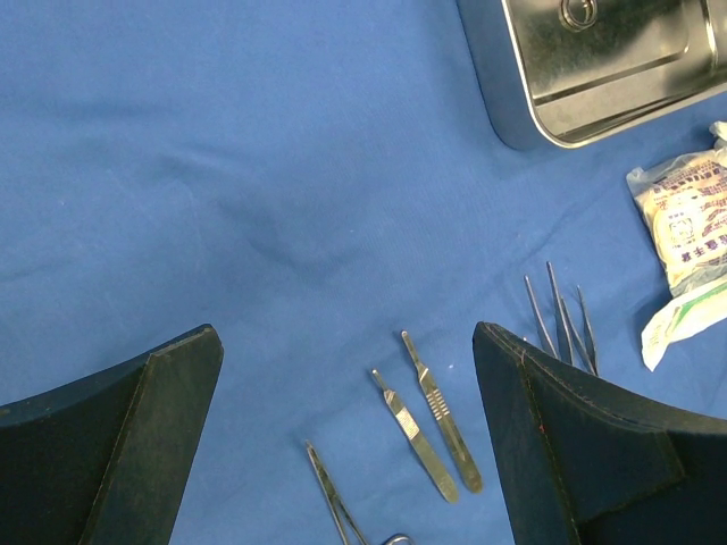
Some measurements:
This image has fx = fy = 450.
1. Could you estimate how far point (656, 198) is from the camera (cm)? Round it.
Approx. 31 centimetres
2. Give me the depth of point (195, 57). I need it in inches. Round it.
Approx. 9 inches
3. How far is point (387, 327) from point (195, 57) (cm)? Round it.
Approx. 18 centimetres
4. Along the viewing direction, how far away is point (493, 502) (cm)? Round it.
Approx. 31 centimetres
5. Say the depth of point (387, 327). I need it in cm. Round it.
Approx. 27 centimetres
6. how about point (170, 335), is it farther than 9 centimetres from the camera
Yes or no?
Yes
